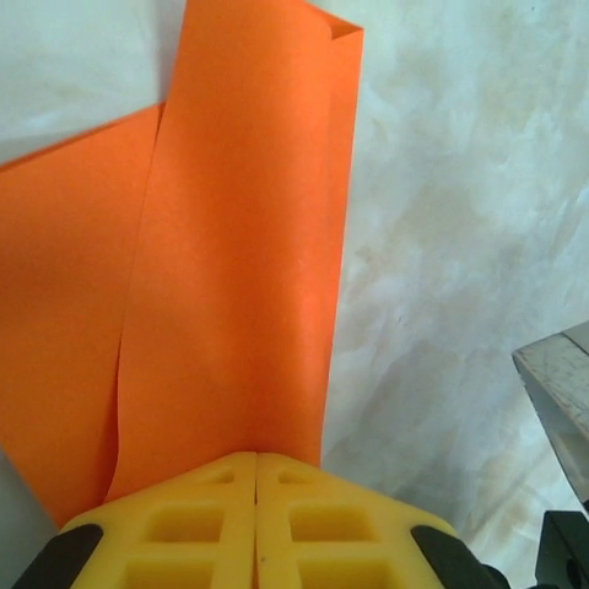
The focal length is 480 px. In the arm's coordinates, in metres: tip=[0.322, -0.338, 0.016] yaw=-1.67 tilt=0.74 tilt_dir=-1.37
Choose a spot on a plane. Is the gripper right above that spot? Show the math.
Plane: at (225, 271)
Where the gripper would land: (250, 471)
Offset right in the picture ~ -0.008 m
Offset up in the picture ~ 0.041 m
Picture right, in the arm's axes = (cos(yaw), sin(yaw)) = (cos(-1.67), sin(-1.67)) = (-0.099, -0.995)
Picture up, in the arm's axes = (-sin(yaw), cos(yaw)) = (0.995, -0.099)
Move = offset right * picture right + offset up * picture up = -0.008 * (-0.099, -0.995) + 0.041 * (0.995, -0.099) = (0.042, 0.004) m
New position = tip + move = (0.322, -0.338) + (0.042, 0.004) = (0.364, -0.334) m
Distance to move = sqrt(0.042**2 + 0.004**2) = 0.042 m
Lined up (within 0.02 m)? 0.042 >= 0.02, so no
